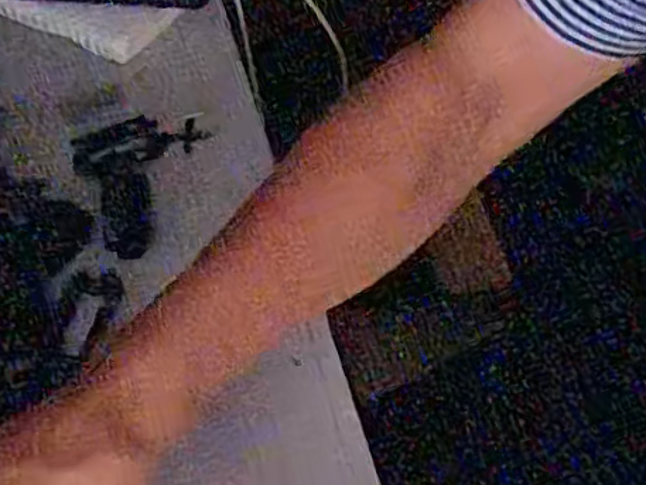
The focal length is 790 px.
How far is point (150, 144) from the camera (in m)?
0.415
